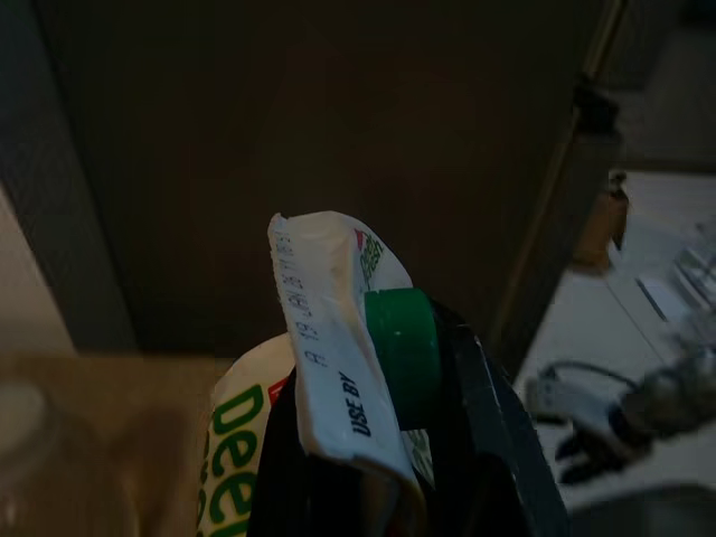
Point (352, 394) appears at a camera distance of 6.4 centimeters.
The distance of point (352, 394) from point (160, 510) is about 28.4 centimeters.
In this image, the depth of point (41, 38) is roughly 41.8 centimeters.
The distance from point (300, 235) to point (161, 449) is 27.6 centimeters.
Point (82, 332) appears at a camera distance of 51.3 centimeters.
